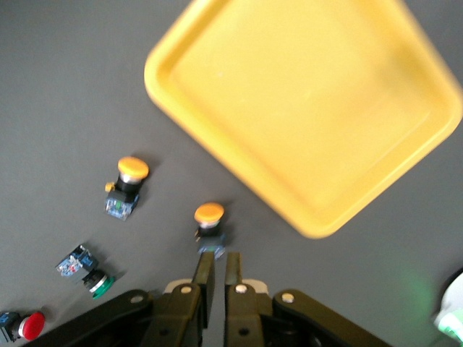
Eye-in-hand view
**Question:** Which is more close to camera, the red-capped button at pixel (x=31, y=327) or the yellow button at pixel (x=132, y=166)?
**Answer:** the yellow button

**Question:** Estimate how far from the lens the yellow tray at pixel (x=319, y=97) is.
**Answer:** 363mm

**Question:** Width of the yellow button at pixel (x=132, y=166) greater than 79mm?
**Answer:** no

